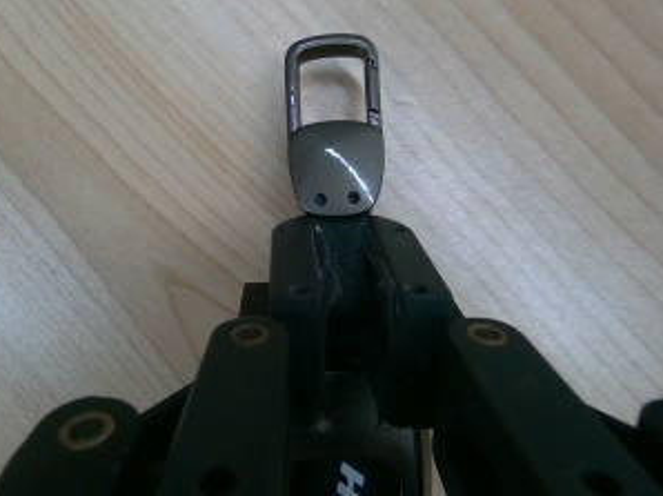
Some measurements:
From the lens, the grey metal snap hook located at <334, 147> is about eight centimetres away.
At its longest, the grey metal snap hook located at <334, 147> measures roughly three centimetres.
